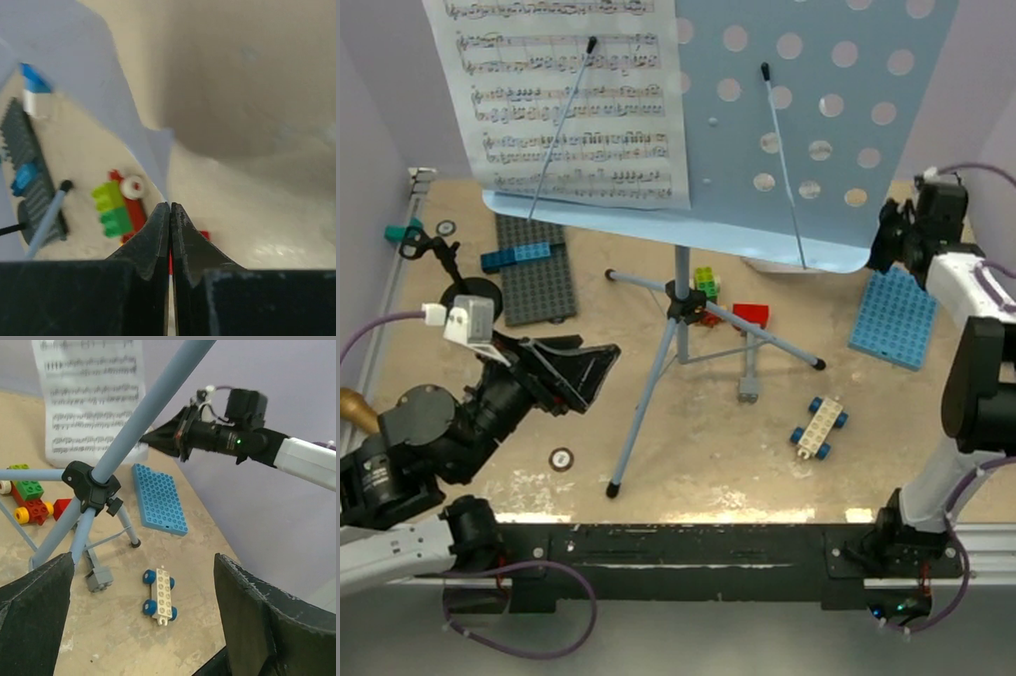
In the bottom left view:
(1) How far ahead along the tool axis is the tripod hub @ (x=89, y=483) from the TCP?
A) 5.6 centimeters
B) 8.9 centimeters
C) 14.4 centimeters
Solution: C
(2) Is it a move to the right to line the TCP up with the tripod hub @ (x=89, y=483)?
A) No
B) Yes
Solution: A
